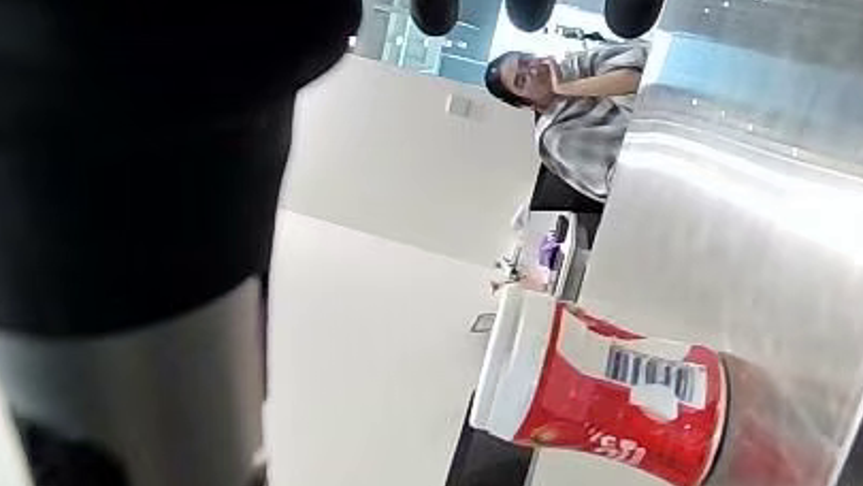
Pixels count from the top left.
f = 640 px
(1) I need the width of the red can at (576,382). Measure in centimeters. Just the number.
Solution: 4.8
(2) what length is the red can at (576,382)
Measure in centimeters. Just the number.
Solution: 9.1
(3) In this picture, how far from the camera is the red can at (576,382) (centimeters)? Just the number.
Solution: 23.8
